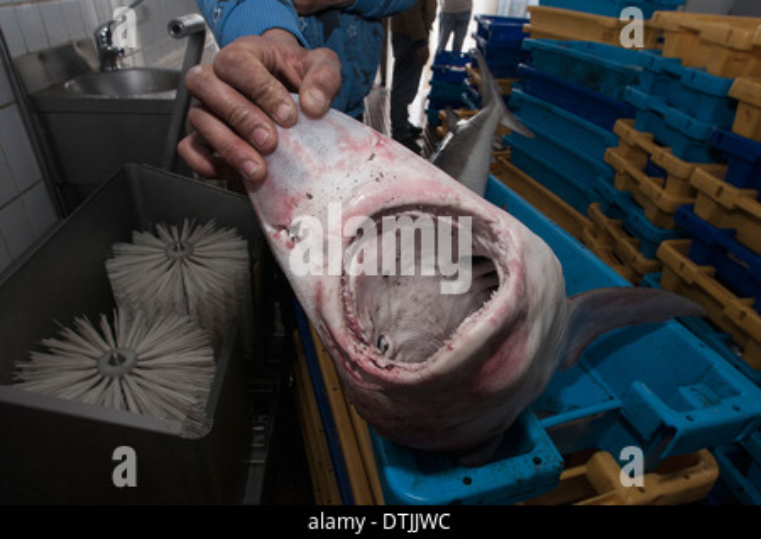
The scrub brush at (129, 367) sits 692 millimetres from the camera.
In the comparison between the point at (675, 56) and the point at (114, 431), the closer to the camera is the point at (114, 431).
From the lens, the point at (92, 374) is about 676 millimetres away.
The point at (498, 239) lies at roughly 463 millimetres from the camera.
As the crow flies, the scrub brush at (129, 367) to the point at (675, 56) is 970 millimetres.
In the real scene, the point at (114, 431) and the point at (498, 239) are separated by 421 millimetres, point to point.
